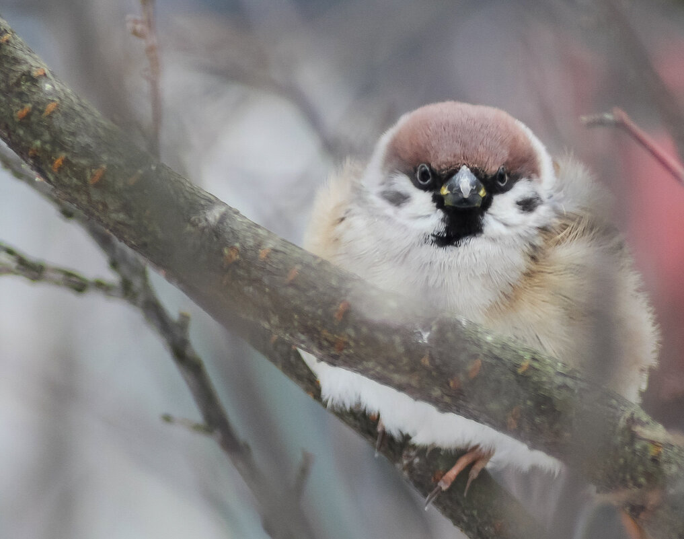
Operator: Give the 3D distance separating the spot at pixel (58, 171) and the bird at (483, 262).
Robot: 8.0 centimeters.
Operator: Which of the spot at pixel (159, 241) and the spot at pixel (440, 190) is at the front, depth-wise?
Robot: The spot at pixel (159, 241).
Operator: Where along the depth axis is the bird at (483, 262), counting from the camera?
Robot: 19.9 centimeters.
